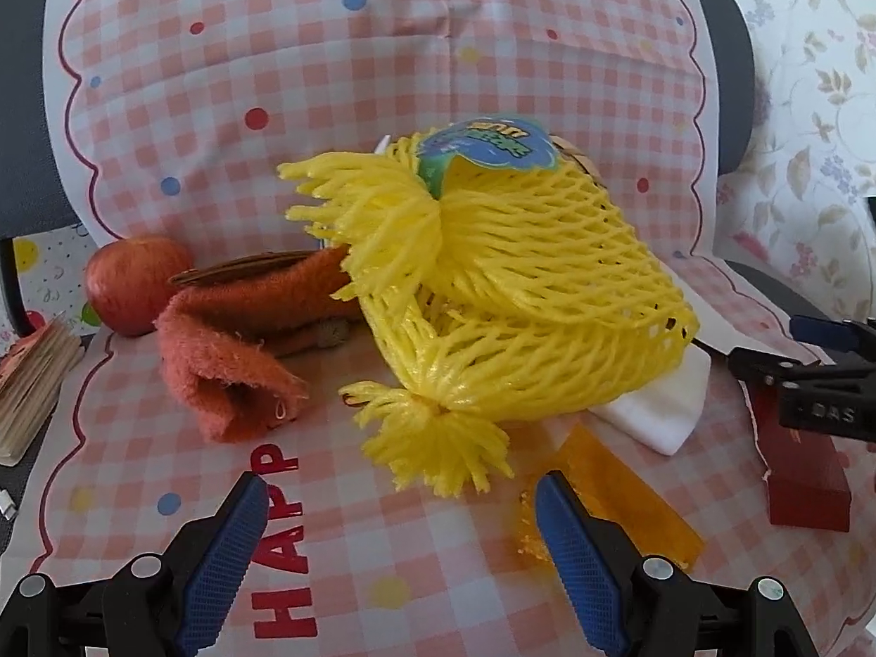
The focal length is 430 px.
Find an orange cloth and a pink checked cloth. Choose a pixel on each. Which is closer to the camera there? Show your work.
Orange cloth: at (201, 323), depth ≈ 16.2 cm
Pink checked cloth: at (228, 34), depth ≈ 19.5 cm
Compare the depths: 16.2 < 19.5
Closer: orange cloth
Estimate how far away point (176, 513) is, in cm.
15.9
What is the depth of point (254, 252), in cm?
30.1
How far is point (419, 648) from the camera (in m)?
0.116
